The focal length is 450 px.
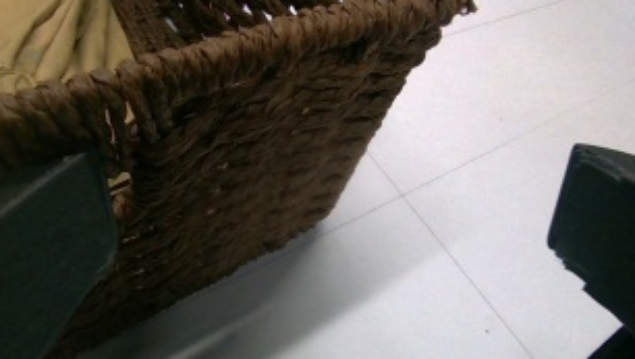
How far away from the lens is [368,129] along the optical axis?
0.507ft

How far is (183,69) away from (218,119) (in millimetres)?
21

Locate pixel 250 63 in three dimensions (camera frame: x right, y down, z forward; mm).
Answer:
(-13, -23, 88)

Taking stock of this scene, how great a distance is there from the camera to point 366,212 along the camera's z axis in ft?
0.727

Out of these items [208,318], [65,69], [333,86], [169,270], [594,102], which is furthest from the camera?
[594,102]

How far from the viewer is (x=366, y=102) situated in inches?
5.49

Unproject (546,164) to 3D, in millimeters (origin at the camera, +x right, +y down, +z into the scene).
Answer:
(135, -8, 271)

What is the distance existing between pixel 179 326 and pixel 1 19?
17.5 cm

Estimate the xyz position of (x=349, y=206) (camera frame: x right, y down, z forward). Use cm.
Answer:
(1.5, 1.3, 22.1)

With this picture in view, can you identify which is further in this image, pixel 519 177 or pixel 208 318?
pixel 519 177

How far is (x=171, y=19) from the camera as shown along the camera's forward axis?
0.865 feet

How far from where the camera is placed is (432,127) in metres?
0.268

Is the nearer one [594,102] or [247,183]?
[247,183]

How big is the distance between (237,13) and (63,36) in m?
0.077

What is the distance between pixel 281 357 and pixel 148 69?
12.9 centimetres

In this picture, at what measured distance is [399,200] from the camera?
230 mm

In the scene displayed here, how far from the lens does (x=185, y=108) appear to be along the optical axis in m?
0.091

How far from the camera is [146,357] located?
0.160m

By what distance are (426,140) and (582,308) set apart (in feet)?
0.377

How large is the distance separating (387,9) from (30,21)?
18.4 centimetres

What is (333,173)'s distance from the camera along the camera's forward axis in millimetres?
170

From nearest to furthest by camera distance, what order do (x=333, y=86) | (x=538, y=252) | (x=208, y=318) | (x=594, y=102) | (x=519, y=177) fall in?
(x=333, y=86) < (x=208, y=318) < (x=538, y=252) < (x=519, y=177) < (x=594, y=102)

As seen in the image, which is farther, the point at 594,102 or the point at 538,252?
the point at 594,102
